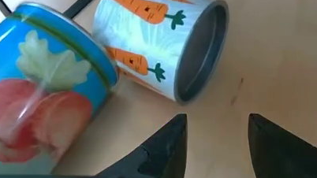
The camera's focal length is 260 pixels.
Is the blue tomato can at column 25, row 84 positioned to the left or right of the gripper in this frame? left
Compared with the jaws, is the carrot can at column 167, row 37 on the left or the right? left
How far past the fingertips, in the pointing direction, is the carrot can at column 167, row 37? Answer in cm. 3.0 cm
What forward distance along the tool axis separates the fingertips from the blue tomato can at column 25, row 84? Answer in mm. 9 mm
